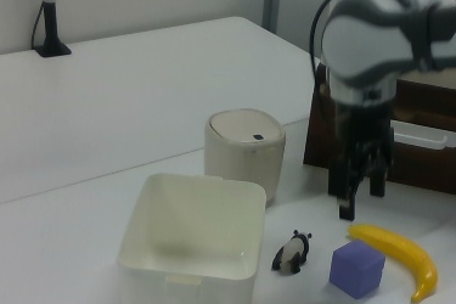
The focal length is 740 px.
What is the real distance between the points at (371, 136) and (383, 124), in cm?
2.3
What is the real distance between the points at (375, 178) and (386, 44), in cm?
33.9
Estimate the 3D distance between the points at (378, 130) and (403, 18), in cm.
24.3
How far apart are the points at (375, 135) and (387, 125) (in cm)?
2.4
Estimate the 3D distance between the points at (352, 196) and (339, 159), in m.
0.059
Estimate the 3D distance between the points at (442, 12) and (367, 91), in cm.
23.0
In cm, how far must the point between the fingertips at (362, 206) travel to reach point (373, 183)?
4.8
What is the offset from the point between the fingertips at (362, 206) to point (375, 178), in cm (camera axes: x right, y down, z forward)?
2.1, -4.1, 2.2
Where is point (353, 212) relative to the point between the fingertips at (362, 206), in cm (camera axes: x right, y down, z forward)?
-2.0, 0.8, -4.7
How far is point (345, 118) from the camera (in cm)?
99.2
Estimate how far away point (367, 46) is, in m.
0.802
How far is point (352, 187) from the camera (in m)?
1.011
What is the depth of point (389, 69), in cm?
80.7
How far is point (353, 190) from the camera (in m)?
1.012
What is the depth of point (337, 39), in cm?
82.3
